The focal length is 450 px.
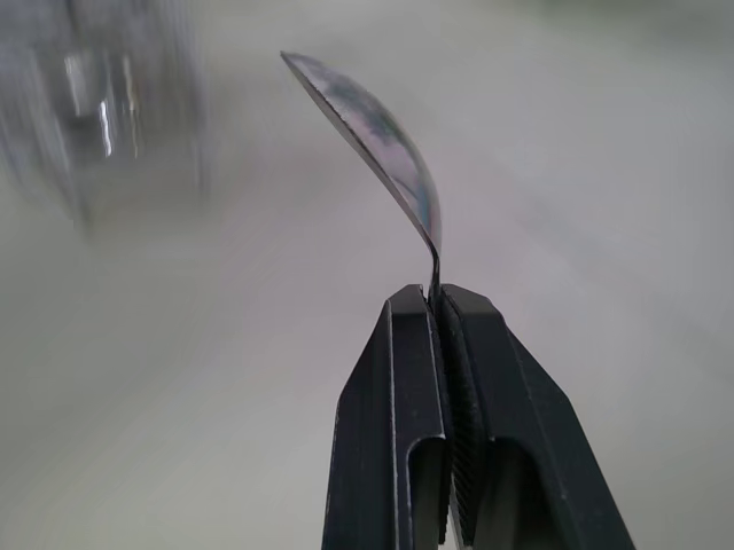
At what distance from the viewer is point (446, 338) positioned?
3.00 inches

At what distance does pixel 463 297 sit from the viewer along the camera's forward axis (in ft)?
0.27

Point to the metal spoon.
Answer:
(379, 143)

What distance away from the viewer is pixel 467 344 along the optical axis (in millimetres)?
69

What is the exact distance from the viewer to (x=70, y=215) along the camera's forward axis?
0.20 meters

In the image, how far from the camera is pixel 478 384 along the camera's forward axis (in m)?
0.06

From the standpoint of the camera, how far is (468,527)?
64mm

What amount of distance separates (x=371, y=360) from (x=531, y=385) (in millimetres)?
24

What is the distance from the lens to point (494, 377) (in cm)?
6.4

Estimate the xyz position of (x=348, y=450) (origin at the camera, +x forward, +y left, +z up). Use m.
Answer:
(0.060, 0.002, -0.023)

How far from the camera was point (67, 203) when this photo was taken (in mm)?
206

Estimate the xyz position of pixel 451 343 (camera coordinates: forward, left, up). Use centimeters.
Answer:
(7.3, -1.5, -1.1)
